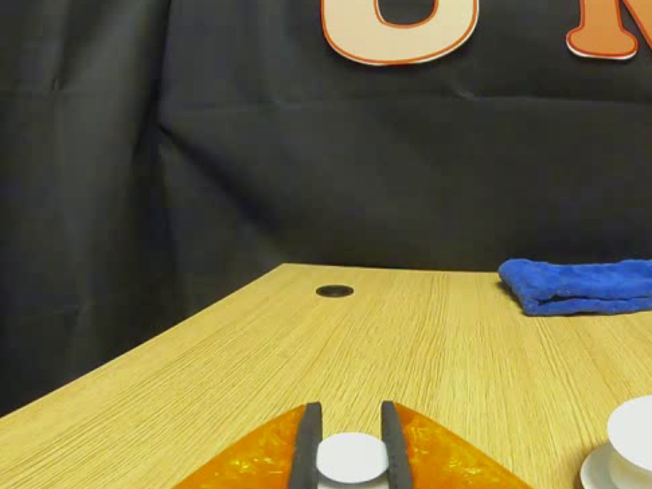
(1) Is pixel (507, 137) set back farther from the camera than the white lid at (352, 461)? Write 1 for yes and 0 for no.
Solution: 1
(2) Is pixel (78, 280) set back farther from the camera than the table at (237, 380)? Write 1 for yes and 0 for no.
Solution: 1
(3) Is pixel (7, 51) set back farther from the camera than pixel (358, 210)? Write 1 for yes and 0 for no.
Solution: 0
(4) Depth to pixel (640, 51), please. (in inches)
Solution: 19.5
